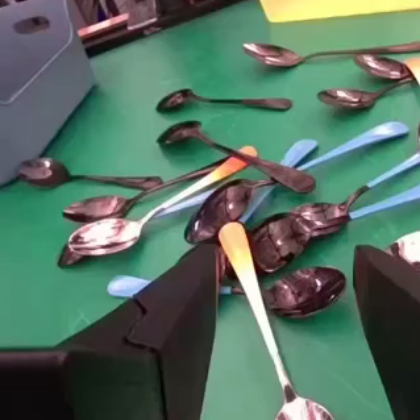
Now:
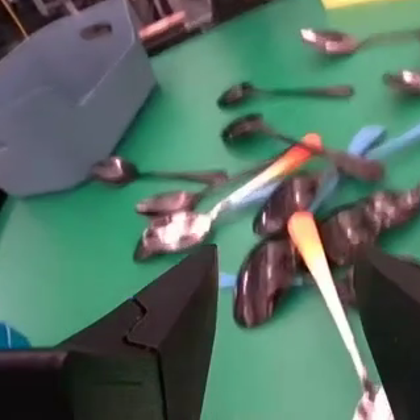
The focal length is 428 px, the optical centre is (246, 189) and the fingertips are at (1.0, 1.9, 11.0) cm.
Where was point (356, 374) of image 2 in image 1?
[278, 382]
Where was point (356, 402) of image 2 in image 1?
[277, 410]
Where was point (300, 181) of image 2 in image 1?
[234, 190]
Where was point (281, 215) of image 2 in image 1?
[213, 223]
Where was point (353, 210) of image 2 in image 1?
[284, 220]
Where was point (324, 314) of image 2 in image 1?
[251, 322]
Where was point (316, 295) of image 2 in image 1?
[243, 304]
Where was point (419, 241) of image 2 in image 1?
[343, 252]
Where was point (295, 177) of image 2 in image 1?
[229, 186]
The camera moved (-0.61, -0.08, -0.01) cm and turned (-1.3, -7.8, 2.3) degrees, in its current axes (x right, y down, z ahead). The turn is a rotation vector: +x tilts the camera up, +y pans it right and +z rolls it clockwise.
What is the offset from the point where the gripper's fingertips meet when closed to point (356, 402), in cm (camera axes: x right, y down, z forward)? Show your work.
Same point in image 1: (277, 410)
Lens distortion: small, but the point shifts too little to triangulate reliably
Estimated depth ≈ 21.4 cm
Right of the camera = (x - centre x) × depth / focal length = (356 - 246) × 21.4 / 428 = 5.5 cm
Down from the camera = (y - centre y) × depth / focal length = (402 - 189) × 21.4 / 428 = 10.7 cm
Offset = (right, down, depth) - fingertips = (5.5, 10.7, 21.4) - (1.0, 1.9, 11.0) = (4.5, 8.8, 10.4) cm
Between the fingers? no
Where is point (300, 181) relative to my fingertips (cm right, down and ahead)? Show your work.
Same point in image 1: (234, 190)
Lens distortion: small
With the camera's turn undone = (234, 190) rotated by (1.3, 7.8, -2.3) degrees = (292, 180)
Disparity in x = 292 - 300 = -8 px, too small to triangulate
Estimated depth ≈ 32.1 cm
Right of the camera = (x - centre x) × depth / focal length = (300 - 246) × 32.1 / 428 = 4.0 cm
Down from the camera = (y - centre y) × depth / focal length = (181 - 189) × 32.1 / 428 = -0.6 cm
Offset = (right, down, depth) - fingertips = (4.0, -0.6, 32.1) - (1.0, 1.9, 11.0) = (3.0, -2.5, 21.1) cm
Between the fingers? no
